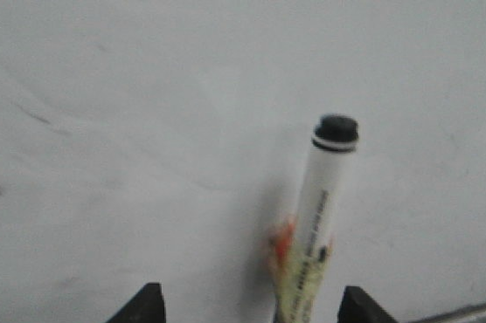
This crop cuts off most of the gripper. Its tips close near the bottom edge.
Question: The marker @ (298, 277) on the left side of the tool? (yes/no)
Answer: No.

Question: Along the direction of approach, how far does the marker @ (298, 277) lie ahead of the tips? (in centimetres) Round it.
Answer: 5 cm.

